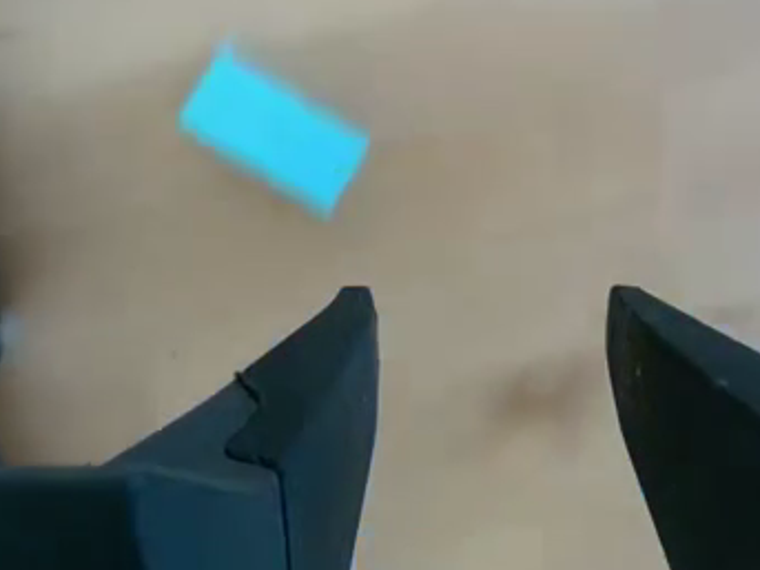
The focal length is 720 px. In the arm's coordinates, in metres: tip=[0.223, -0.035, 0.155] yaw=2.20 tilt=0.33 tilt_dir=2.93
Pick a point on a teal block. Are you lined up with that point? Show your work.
Teal block: at (273, 131)
Spot straight below the gripper: (339, 196)
Gap right in the picture ~ -0.022 m
Gap up in the picture ~ 0.024 m
Picture right, in the arm's axes = (cos(yaw), sin(yaw)) = (cos(2.20), sin(2.20)) = (-0.589, 0.808)
Picture up, in the arm's axes = (-sin(yaw), cos(yaw)) = (-0.808, -0.589)
Move = gap right * picture right + gap up * picture up = -0.022 * (-0.589, 0.808) + 0.024 * (-0.808, -0.589) = (-0.006, -0.032) m
New position = tip + move = (0.223, -0.035) + (-0.006, -0.032) = (0.217, -0.067) m
Length of the move = sqrt((-0.006)**2 + (-0.032)**2) = 0.033 m
Lined up (within 0.02 m)? 0.033 >= 0.02, so no
